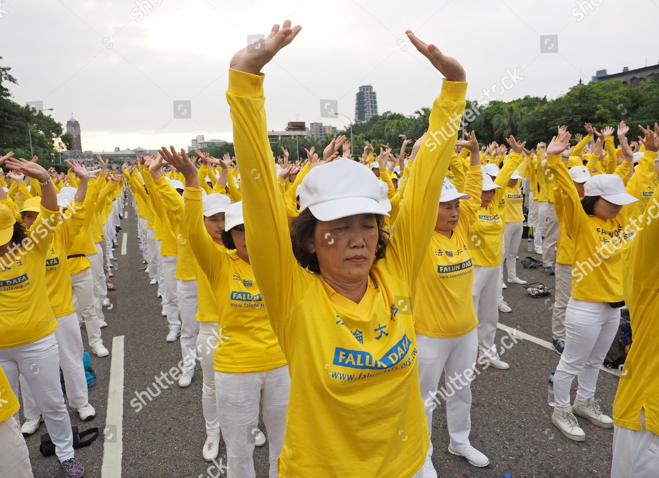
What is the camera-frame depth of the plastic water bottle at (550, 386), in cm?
440.2
